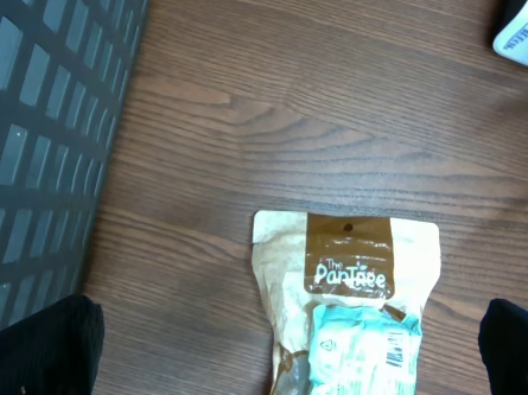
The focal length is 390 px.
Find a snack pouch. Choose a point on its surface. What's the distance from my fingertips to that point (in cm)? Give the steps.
Where the fingertips would meet: at (279, 318), depth ≈ 9.5 cm
Snack pouch: at (347, 269), depth ≈ 29.6 cm
Ahead = object depth - fingertip depth = 29.6 - 9.5 = 20.1 cm
Right of the fingertips ≈ 5.0 cm
Down from the fingertips ≈ 3.3 cm
Total distance = √(ahead² + right² + down²) = √(20.1² + 5.0² + 3.3²) = 21.0 cm
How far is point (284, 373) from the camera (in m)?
0.29
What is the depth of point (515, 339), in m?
0.08
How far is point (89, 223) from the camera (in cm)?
28.2
